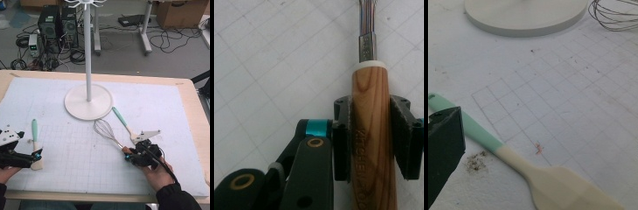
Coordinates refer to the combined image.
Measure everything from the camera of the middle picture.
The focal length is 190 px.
1. What's the depth to the wooden handle seen at column 371, row 101?
8.1cm
2. What's the camera depth reading for the spot at column 221, row 59?
15.3cm
3. Camera distance of the spot at column 290, row 24?
15.0cm
4. How far is the spot at column 229, row 165 beyond the spot at column 315, row 156 as seen from the camera?
5.9cm
5. Is it the case that the spot at column 371, row 193 lies farther from the camera than the spot at column 217, row 110? Yes or no?
No
6. Kindly provide the distance between the wooden handle seen at column 371, row 101 and the spot at column 221, row 59.
12.2cm
7. What's the as-the-crow-flies distance from the spot at column 217, row 110 to the spot at column 371, row 193?
11.3cm
